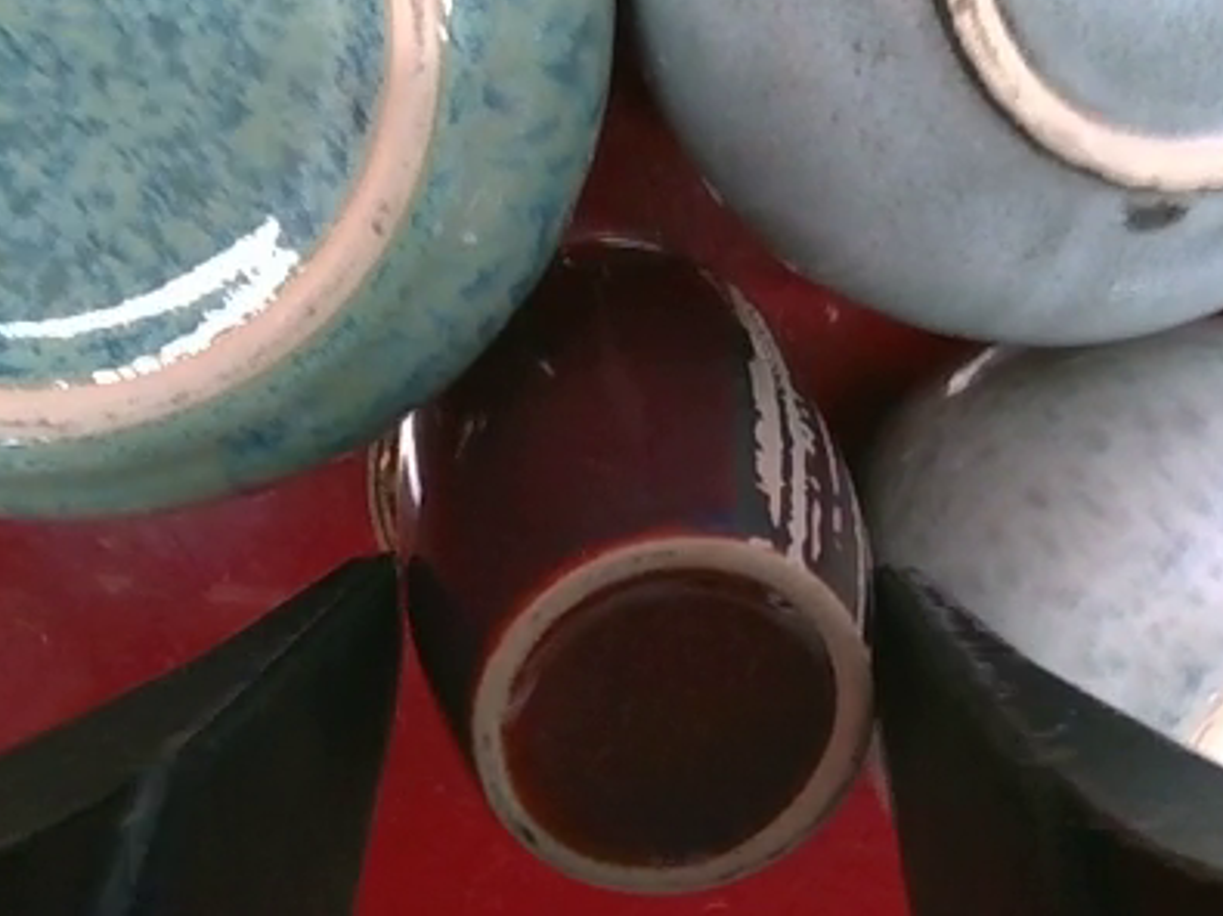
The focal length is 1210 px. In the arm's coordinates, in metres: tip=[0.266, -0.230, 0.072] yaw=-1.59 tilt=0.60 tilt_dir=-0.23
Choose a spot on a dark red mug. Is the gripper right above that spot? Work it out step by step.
Dark red mug: at (623, 515)
Where the gripper would land: (634, 592)
Error right in the image ≈ -0.004 m
Error up in the image ≈ 0.024 m
Image right, in the arm's axes = (cos(yaw), sin(yaw)) = (cos(-1.59), sin(-1.59)) = (-0.019, -1.000)
Image up, in the arm's axes = (-sin(yaw), cos(yaw)) = (1.000, -0.019)
Move = error right × image right + error up × image up = -0.004 × (-0.019, -1.000) + 0.024 × (1.000, -0.019) = (0.024, 0.004) m
Target = tip + move = (0.266, -0.230) + (0.024, 0.004) = (0.290, -0.226) m
Distance to move = √(0.024² + 0.004²) = 0.024 m
Lined up (within 0.02 m)? 0.024 ≥ 0.02, so no
